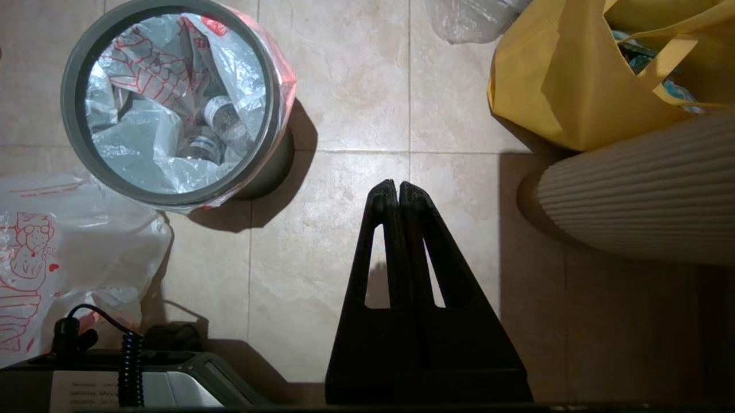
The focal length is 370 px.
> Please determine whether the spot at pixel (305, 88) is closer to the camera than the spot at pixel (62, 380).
no
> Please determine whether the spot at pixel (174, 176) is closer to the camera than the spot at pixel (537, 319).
yes
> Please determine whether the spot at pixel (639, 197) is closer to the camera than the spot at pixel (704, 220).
no
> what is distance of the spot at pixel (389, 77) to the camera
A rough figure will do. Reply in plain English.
Roughly 734 mm.
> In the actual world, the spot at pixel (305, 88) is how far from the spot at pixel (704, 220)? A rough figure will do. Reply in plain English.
About 637 mm, straight-line.
